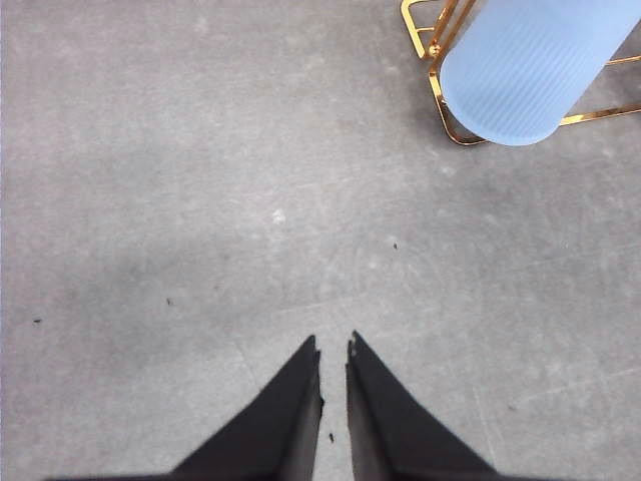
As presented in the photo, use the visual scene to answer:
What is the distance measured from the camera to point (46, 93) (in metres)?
0.305

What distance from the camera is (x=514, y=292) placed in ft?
1.006

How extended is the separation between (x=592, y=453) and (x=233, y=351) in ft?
0.752

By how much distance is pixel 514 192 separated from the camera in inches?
12.90

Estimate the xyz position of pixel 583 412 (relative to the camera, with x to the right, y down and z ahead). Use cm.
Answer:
(15.8, 10.9, 28.9)

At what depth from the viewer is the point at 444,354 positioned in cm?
28.9

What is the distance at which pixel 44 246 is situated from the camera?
277 mm

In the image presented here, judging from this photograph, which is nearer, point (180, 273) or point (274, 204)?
point (180, 273)

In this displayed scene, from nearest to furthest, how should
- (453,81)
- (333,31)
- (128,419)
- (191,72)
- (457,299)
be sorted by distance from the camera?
1. (128,419)
2. (453,81)
3. (457,299)
4. (191,72)
5. (333,31)

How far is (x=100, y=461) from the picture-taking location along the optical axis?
24.8 cm

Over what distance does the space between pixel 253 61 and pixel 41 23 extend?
150 mm

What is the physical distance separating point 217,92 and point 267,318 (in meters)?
0.163

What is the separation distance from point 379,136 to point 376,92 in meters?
0.036

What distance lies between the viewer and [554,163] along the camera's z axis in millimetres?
338

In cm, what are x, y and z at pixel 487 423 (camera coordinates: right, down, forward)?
(9.4, 11.2, 28.0)

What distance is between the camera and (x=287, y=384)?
0.098m

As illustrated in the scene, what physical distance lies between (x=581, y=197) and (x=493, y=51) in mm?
147

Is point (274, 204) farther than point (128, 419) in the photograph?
Yes

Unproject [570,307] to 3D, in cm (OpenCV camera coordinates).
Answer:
(16.0, 4.5, 30.8)

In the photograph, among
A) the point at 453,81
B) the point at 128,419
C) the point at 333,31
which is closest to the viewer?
the point at 128,419

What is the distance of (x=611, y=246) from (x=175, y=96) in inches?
12.74

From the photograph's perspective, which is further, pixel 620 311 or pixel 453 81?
pixel 620 311

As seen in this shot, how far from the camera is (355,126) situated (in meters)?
0.328
